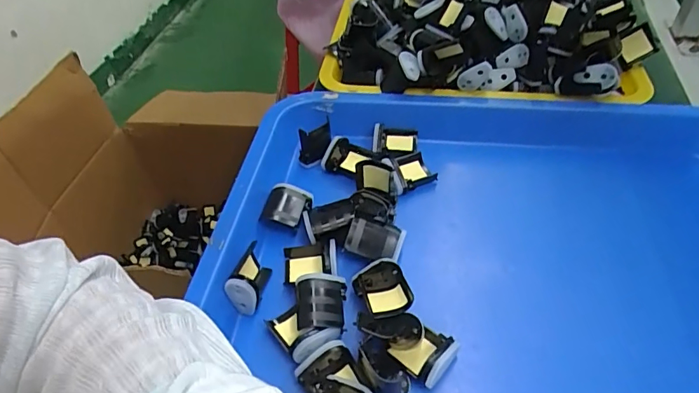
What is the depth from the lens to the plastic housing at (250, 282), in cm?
33.4
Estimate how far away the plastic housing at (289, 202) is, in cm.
38.9
